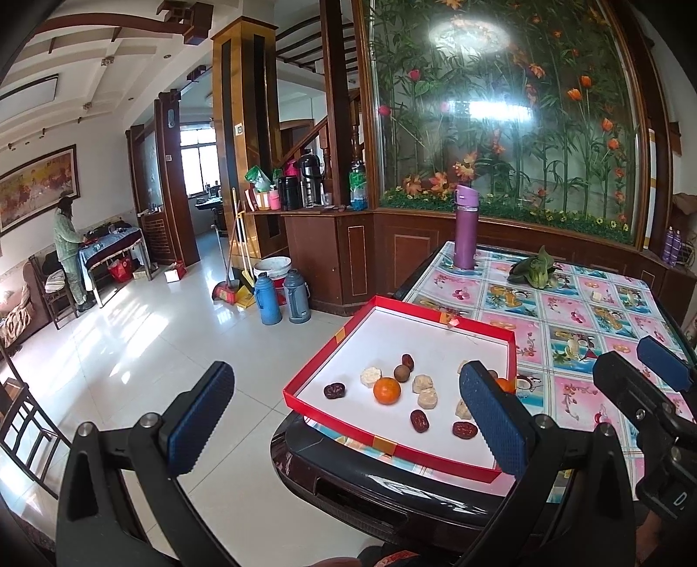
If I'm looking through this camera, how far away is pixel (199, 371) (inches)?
54.9 in
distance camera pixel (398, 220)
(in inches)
61.5 in
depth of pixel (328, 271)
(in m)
1.787 m
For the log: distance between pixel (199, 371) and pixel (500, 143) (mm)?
2195 mm
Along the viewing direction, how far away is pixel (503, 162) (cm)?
119.2 cm
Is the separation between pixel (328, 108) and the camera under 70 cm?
No
